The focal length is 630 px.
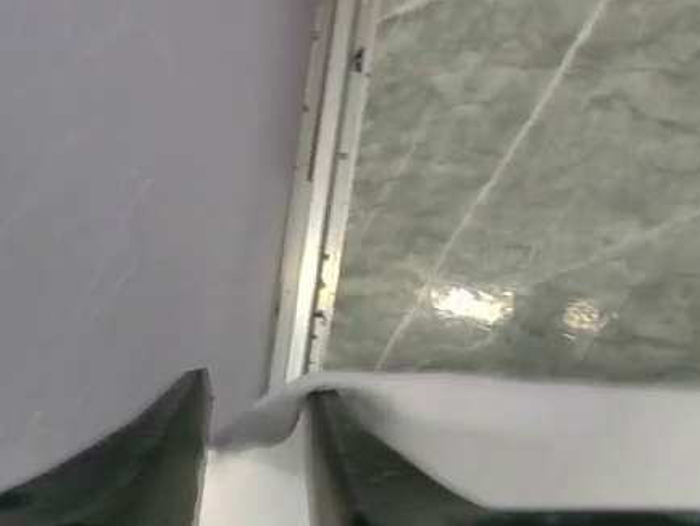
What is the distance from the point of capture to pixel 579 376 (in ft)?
0.937

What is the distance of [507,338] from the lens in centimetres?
29.5

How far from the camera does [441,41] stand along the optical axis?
1.037 feet

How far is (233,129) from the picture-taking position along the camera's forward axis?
28.3cm

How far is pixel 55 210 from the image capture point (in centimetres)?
18.0

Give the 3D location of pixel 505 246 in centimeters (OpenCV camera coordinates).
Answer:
(7.0, -0.7, 29.9)

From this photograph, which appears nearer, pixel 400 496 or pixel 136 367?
pixel 400 496

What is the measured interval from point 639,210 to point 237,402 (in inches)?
8.03

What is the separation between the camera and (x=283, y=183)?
339mm

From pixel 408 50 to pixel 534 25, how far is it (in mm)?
57

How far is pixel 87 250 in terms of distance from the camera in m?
0.196

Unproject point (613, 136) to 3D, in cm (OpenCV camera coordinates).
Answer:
(11.4, -5.4, 29.2)

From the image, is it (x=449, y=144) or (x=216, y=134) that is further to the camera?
(x=449, y=144)

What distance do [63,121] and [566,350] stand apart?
22.4cm

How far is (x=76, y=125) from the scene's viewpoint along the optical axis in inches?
7.35

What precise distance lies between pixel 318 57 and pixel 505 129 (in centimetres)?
10.9

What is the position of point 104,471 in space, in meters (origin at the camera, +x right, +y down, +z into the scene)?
(-0.034, 0.028, 0.081)

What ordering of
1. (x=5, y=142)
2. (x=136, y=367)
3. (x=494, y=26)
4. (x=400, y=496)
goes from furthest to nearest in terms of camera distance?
(x=494, y=26)
(x=136, y=367)
(x=5, y=142)
(x=400, y=496)

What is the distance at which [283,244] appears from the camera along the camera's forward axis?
1.125 feet

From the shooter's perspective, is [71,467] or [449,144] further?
[449,144]

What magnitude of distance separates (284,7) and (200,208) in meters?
0.123

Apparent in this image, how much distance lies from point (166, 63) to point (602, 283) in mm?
202

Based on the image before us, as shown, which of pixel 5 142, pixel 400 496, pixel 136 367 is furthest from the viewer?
pixel 136 367
